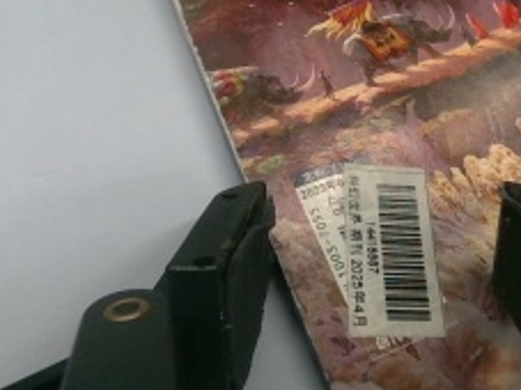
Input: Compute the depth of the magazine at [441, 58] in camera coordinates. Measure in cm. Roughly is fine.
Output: I'd say 13 cm.
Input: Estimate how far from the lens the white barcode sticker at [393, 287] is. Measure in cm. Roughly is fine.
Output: Maybe 9 cm.
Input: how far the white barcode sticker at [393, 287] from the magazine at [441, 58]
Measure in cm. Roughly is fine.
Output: They're about 7 cm apart.
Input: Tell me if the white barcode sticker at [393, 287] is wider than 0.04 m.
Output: Nope
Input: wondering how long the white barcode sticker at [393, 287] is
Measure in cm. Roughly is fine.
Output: About 3 cm.
